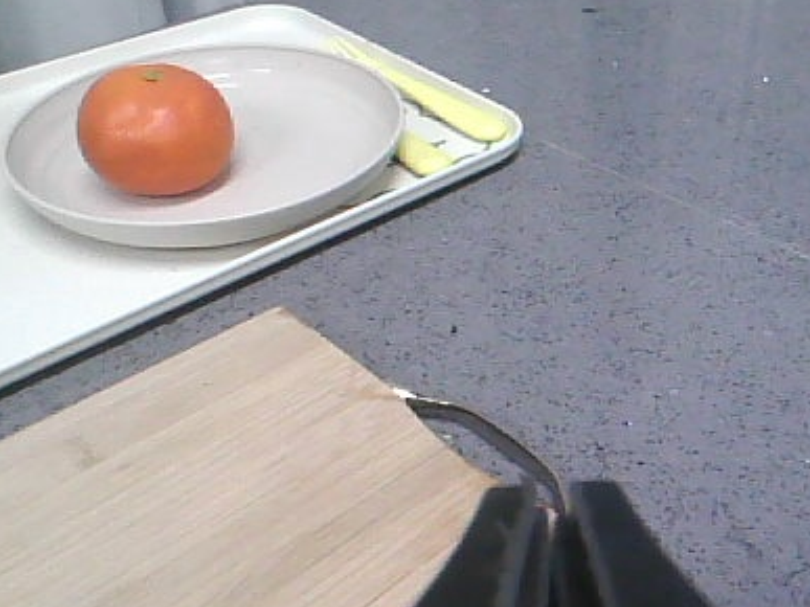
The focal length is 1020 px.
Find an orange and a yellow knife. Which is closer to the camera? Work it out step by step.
Orange: pixel (155, 122), depth ≈ 48.2 cm
Yellow knife: pixel (444, 105), depth ≈ 59.6 cm
Compare the depths: 48.2 < 59.6
Closer to the camera: orange
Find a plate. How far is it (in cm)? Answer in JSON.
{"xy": [319, 118], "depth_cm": 59.8}
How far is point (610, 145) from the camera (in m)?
0.581
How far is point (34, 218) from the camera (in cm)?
50.6
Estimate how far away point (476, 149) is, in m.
0.569
